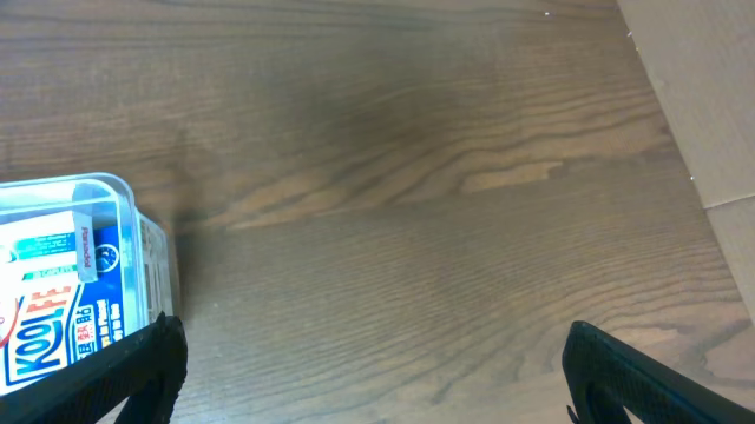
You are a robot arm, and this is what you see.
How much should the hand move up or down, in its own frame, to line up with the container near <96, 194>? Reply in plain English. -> The up/down offset of the container near <96, 194> from the tool axis, in the gripper frame, is 0.027 m down.
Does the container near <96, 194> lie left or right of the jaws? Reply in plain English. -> Compared with the jaws, the container near <96, 194> is off to the left.
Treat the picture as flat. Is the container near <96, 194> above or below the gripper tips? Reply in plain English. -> The container near <96, 194> appears above the gripper tips in the picture.
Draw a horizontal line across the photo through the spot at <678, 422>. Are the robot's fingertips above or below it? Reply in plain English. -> In the photo, the robot's fingertips are above the spot at <678, 422>.
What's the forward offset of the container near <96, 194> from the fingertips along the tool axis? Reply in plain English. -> In the pointing direction, the distance still to close between the jaws and the container near <96, 194> is 0.167 m.
